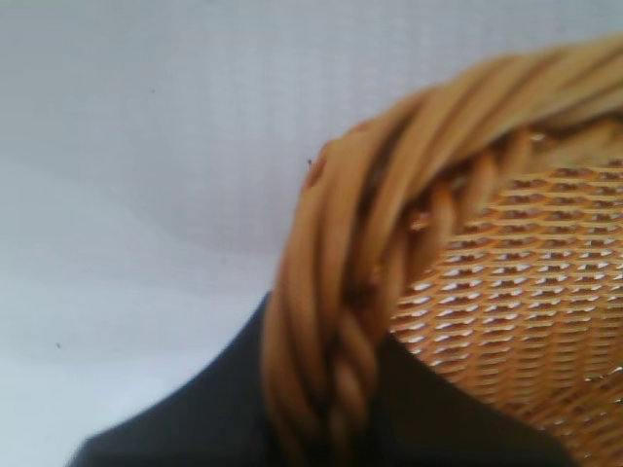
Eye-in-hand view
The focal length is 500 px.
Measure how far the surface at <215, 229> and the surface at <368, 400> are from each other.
14.8 cm
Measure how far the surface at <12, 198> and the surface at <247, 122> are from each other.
9.1 cm
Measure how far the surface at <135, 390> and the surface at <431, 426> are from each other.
20.1 cm
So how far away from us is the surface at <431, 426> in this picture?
The surface at <431, 426> sits about 6.1 cm away.
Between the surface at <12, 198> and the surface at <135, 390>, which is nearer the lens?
the surface at <12, 198>
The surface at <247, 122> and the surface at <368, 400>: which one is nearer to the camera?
The surface at <368, 400> is in front.
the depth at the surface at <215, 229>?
21.1 cm or so.
